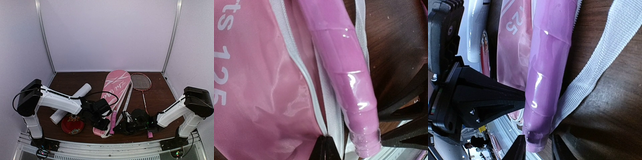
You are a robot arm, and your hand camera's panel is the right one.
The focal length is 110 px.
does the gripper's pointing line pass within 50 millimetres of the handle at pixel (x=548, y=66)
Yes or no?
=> No
